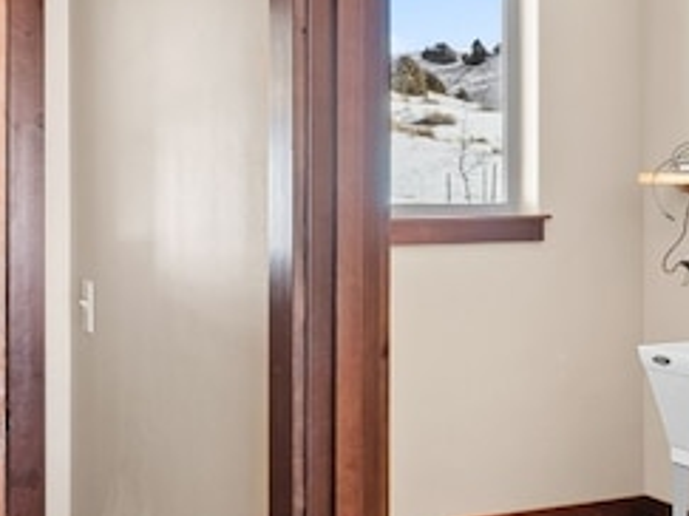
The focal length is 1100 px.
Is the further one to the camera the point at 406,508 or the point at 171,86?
the point at 406,508

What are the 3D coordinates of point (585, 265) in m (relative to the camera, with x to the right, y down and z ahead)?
(0.93, 0.02, 4.43)

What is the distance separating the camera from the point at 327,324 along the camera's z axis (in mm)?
1519

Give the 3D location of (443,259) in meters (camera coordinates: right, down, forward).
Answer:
(0.36, 0.00, 4.15)

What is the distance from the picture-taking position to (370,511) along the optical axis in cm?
156

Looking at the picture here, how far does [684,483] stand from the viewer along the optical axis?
3.79m

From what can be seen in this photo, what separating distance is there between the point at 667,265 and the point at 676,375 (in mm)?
877

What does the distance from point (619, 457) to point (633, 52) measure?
1616 mm

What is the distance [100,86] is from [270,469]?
119cm

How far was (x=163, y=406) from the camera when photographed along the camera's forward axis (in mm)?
2097

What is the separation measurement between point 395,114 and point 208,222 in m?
2.34

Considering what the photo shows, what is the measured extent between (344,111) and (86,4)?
4.12 ft

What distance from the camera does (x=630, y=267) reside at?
14.9 feet

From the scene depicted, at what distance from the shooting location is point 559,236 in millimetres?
4375

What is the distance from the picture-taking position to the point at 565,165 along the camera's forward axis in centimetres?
438

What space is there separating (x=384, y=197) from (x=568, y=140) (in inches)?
116

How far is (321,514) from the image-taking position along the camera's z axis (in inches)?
60.0

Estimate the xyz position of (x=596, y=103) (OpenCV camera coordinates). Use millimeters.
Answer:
(983, -613, 4428)

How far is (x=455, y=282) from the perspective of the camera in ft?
13.7
